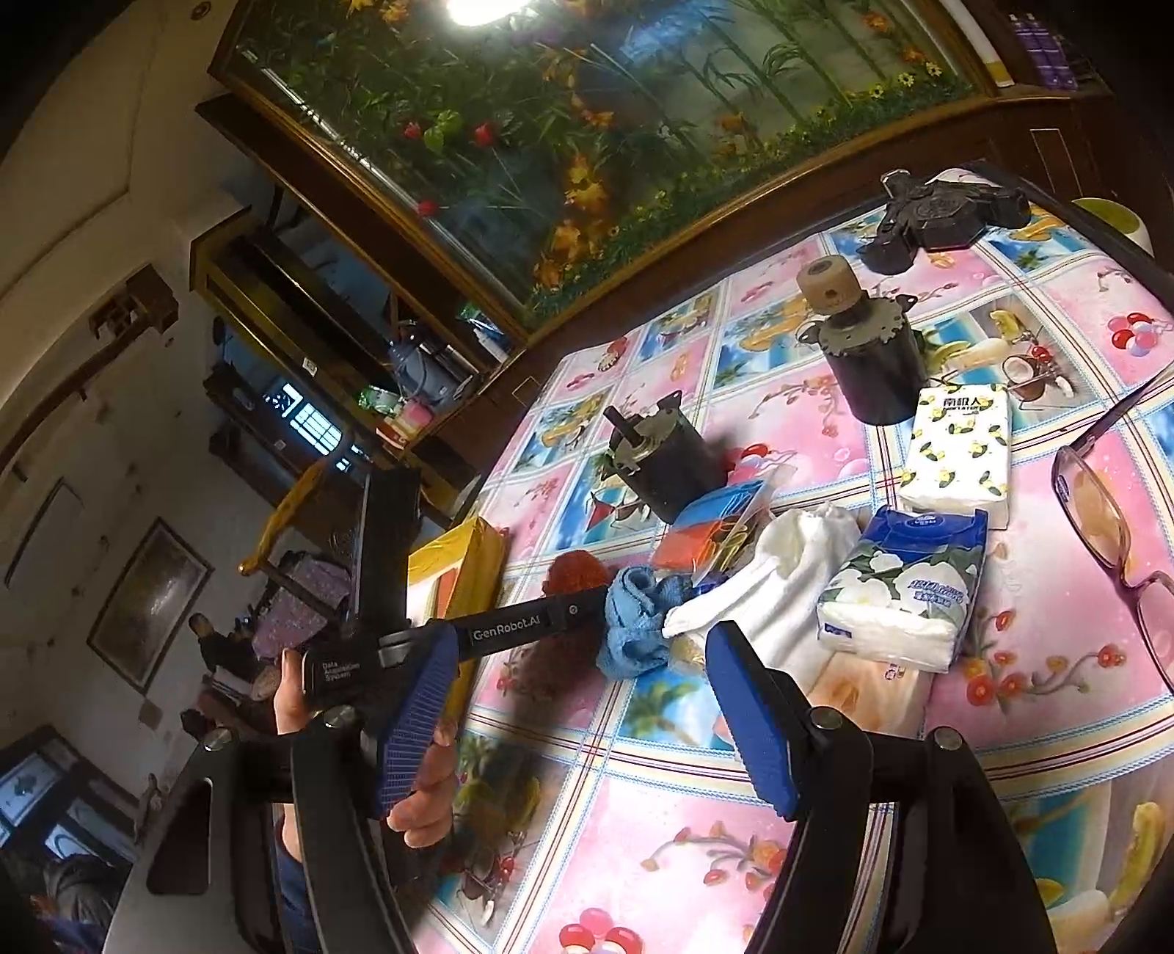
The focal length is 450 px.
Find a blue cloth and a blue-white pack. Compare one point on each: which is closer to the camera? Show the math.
Blue cloth: pixel (637, 604), depth ≈ 21.5 cm
Blue-white pack: pixel (899, 604), depth ≈ 11.3 cm
Compare the depths: 11.3 < 21.5
Closer to the camera: blue-white pack
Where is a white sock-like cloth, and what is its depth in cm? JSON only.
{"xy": [800, 551], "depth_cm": 15.6}
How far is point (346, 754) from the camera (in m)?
0.065
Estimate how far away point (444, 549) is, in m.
0.496
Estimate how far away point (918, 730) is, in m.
0.112
